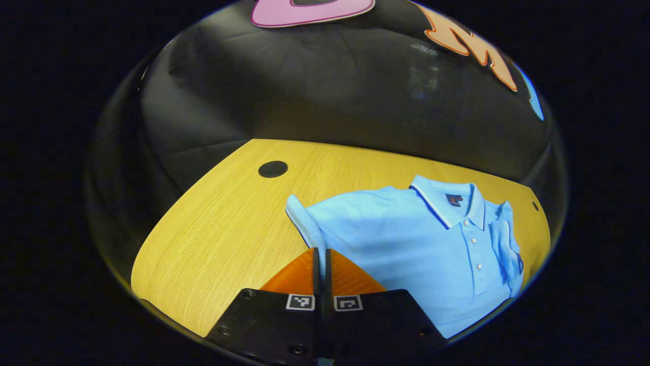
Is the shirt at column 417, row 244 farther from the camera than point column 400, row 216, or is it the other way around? My answer is point column 400, row 216.
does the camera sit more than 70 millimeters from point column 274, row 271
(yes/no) yes
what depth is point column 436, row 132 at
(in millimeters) That's 270 millimeters.
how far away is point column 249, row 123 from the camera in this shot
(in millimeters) Somewhere near 337 millimeters.
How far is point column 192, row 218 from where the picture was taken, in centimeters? The depth is 17.2 centimeters.
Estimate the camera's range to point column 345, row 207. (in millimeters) The camera is 197 millimeters from point column 345, row 207.
